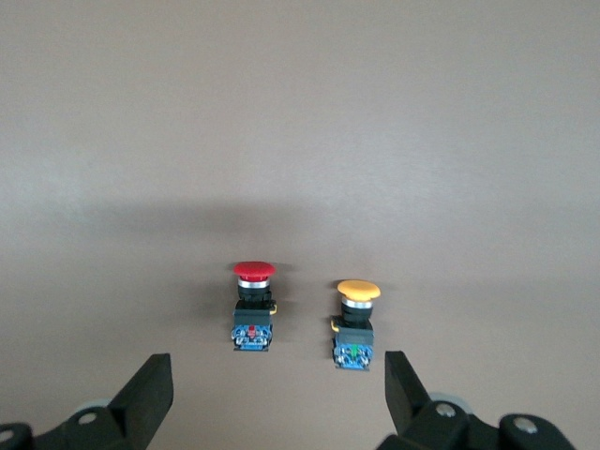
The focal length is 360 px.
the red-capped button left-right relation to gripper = left
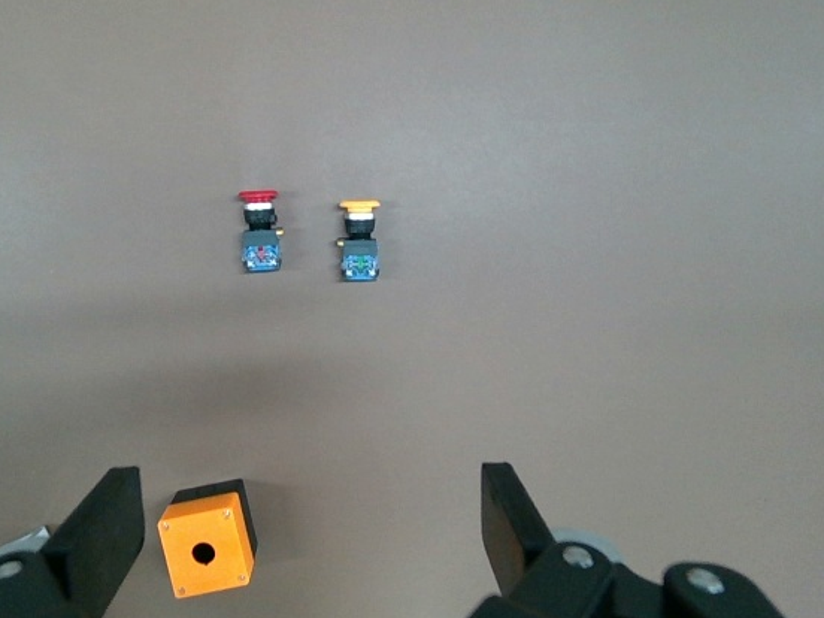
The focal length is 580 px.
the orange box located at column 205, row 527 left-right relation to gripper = left
